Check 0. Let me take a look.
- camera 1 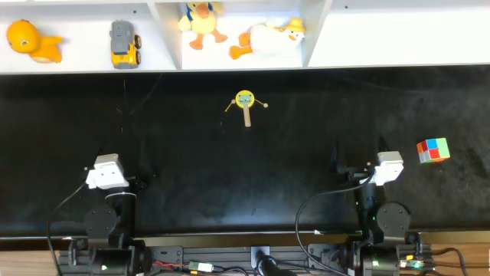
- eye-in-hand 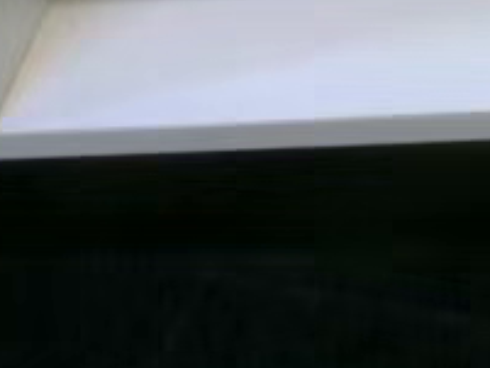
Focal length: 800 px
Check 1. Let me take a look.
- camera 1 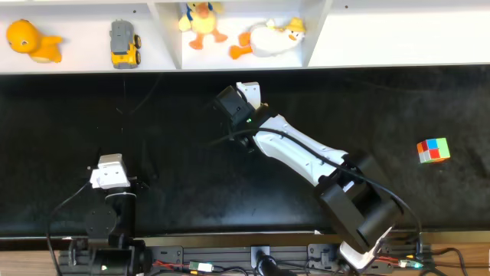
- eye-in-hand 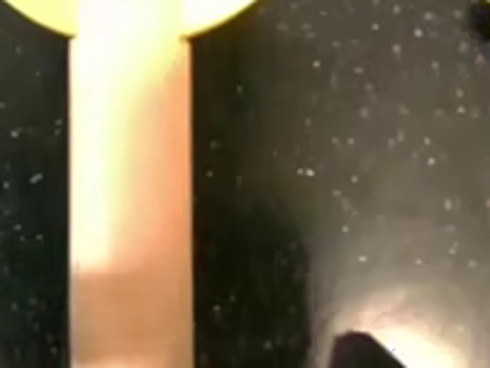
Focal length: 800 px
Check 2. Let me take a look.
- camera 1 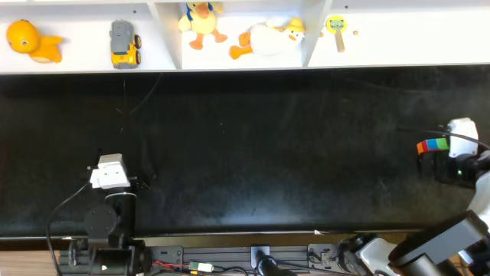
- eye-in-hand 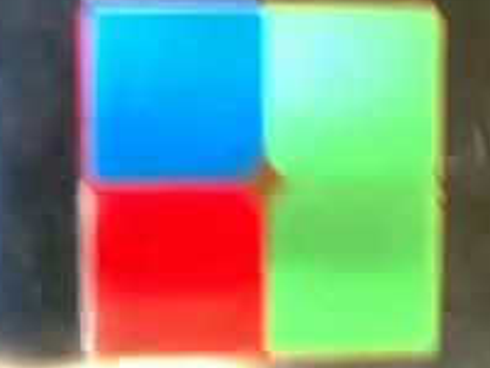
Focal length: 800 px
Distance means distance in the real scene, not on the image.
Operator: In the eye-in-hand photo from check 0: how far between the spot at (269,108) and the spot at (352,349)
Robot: 102 millimeters
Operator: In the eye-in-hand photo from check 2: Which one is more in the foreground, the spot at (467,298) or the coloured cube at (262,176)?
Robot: The coloured cube at (262,176)
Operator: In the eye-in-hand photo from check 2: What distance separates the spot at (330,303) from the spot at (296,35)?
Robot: 37 millimeters
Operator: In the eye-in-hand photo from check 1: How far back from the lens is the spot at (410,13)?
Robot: 111 millimeters
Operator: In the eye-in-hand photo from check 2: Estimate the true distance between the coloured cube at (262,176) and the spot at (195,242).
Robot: 12 millimeters
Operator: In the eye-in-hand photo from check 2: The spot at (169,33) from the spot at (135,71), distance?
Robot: 7 millimeters
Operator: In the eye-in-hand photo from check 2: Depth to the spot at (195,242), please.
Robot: 109 millimeters
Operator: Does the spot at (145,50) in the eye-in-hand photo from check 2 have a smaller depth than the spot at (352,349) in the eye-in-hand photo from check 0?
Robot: Yes
